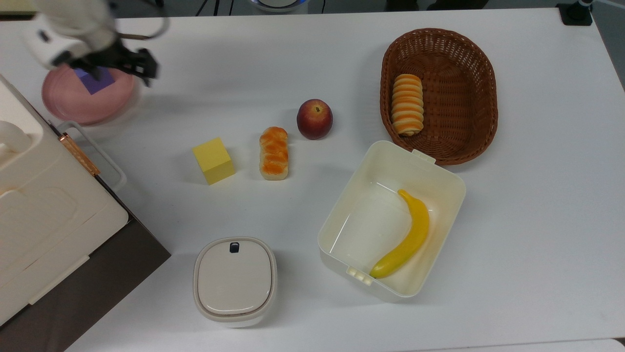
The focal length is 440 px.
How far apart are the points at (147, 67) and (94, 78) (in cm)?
13.8
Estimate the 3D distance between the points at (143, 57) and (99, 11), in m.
0.129
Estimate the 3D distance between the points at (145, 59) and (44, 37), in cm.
15.5
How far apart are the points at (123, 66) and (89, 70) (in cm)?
8.6
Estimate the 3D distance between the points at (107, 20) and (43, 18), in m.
0.078
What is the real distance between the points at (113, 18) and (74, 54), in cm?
7.7
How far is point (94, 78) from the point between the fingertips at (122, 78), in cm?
4.8
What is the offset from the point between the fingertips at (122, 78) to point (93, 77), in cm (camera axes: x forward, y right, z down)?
-1.8, -4.5, 0.2
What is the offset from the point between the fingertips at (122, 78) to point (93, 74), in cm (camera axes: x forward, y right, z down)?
-3.0, -4.1, -0.2
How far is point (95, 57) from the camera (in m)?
0.674
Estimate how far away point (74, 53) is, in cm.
63.4
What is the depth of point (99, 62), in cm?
68.9
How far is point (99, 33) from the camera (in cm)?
62.4
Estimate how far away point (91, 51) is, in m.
0.661
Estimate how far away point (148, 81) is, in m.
0.808
